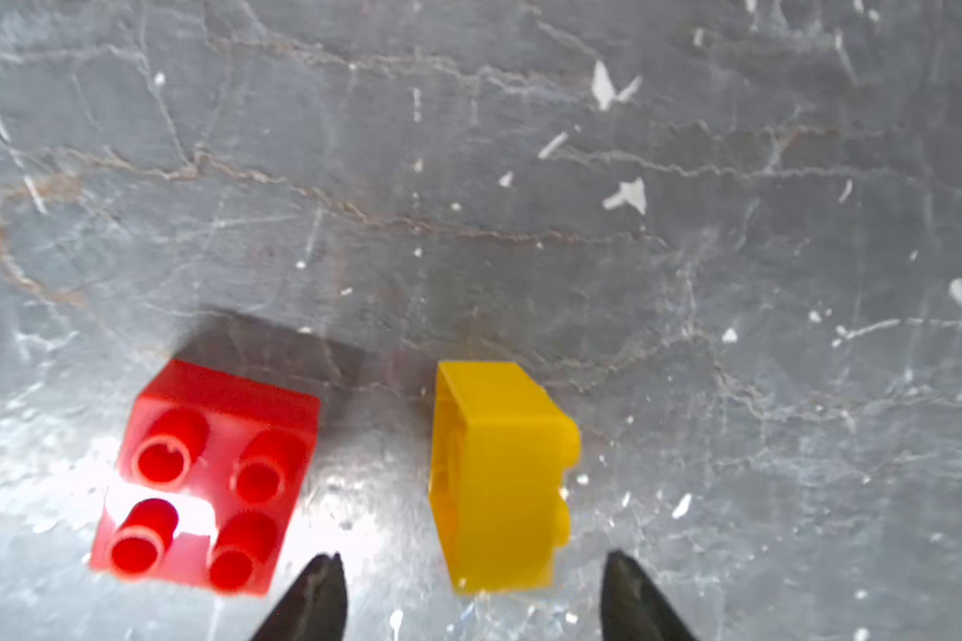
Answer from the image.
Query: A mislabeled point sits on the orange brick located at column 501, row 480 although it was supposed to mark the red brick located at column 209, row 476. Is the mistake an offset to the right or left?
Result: Right.
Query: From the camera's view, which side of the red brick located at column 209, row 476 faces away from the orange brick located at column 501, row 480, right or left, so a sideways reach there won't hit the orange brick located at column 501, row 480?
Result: Left.
